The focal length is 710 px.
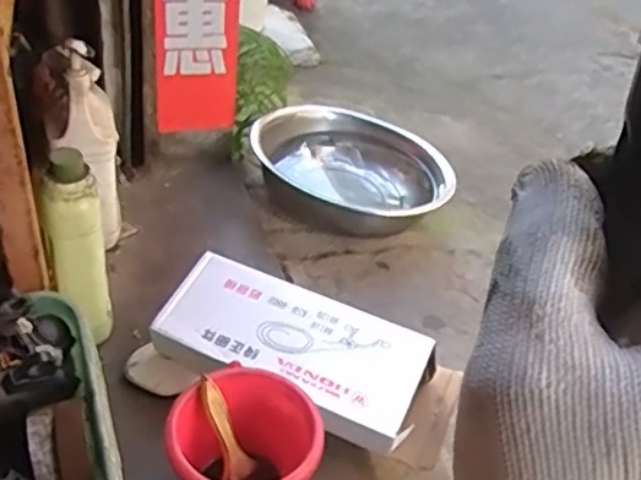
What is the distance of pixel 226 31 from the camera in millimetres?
1150

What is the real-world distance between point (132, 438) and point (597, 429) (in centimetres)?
77.7

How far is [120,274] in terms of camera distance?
1057mm

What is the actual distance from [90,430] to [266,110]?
0.804 meters

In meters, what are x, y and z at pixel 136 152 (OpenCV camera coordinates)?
(-0.314, -0.149, 1.208)

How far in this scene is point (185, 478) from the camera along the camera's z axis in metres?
0.658

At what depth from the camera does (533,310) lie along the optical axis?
155 mm

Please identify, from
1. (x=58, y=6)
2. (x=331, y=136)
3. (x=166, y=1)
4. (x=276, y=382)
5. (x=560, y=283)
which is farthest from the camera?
(x=331, y=136)

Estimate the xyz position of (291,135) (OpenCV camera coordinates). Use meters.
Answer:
(-0.056, -0.199, 1.351)

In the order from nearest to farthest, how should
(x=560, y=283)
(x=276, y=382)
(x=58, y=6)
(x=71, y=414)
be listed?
(x=560, y=283), (x=71, y=414), (x=276, y=382), (x=58, y=6)

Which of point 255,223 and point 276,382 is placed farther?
point 255,223

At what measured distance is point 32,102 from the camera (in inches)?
46.59

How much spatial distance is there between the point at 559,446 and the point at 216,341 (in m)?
0.731

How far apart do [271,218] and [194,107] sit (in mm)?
229

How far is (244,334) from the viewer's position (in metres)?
0.857

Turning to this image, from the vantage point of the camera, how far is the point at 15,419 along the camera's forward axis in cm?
68.6

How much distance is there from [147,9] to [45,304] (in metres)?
0.527

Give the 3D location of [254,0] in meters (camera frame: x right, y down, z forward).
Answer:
(-0.171, -0.618, 1.833)

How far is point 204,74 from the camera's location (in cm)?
117.9

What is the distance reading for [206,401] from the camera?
2.372 ft

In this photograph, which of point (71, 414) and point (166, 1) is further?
point (166, 1)

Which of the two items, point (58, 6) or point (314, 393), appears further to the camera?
point (58, 6)

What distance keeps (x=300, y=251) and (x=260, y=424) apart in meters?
0.471
